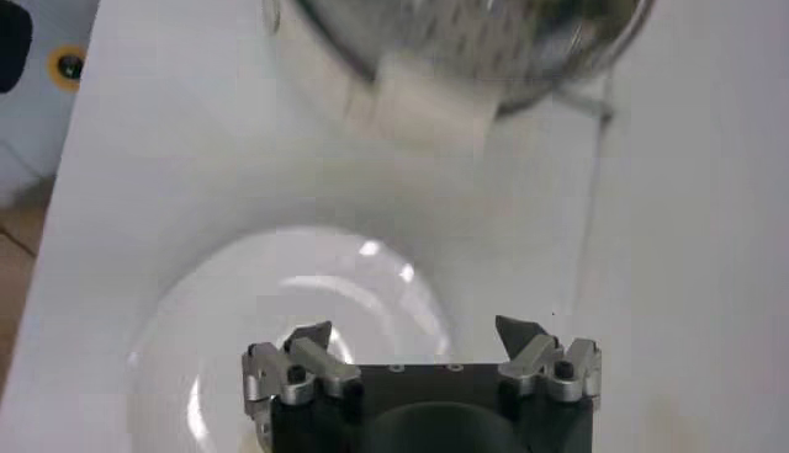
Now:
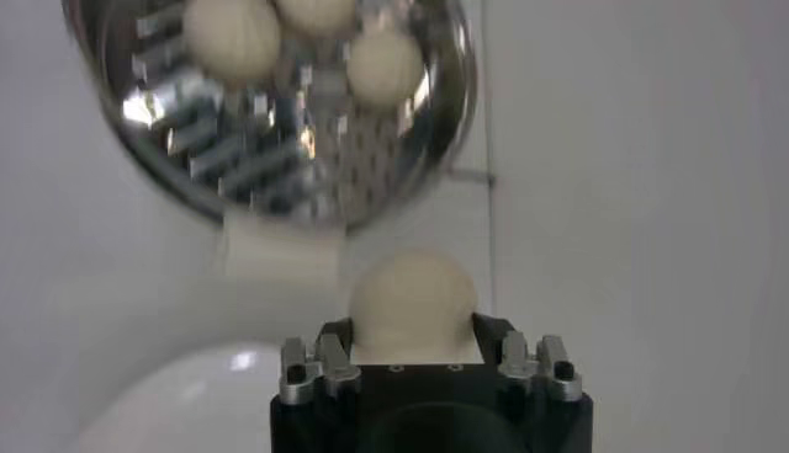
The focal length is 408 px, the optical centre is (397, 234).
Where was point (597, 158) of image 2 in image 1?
[757, 91]
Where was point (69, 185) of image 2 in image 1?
[188, 38]
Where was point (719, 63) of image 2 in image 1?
out of view
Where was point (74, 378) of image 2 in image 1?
[176, 234]
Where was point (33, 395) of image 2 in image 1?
[140, 242]
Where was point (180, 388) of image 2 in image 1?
[274, 264]
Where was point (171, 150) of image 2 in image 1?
out of view
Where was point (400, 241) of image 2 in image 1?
[502, 162]
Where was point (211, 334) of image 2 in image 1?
[307, 218]
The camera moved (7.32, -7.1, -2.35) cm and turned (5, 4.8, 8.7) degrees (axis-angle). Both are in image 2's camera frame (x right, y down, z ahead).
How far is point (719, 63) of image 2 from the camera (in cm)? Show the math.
Match in image 1: out of view, so can't triangulate
Estimated depth ≈ 37.5 cm
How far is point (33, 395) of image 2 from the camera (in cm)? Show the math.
Match in image 1: (140, 242)
Lens distortion: small
Corrected for the turn = (140, 242) rotated by (-5, -4.8, -8.7) degrees = (94, 324)
Shift in y = 324 - 395 = -71 px
Pixels from centre = 324 - 234 = 90 px
Depth = (focal length * move down - pixels from centre * move ahead) / shift = (408 * (-7.1) - 90 * (-2.35)) / (-71) = (-2896.8 - (-211.5)) / (-71) = -2685.3 / (-71) = 37.8 cm
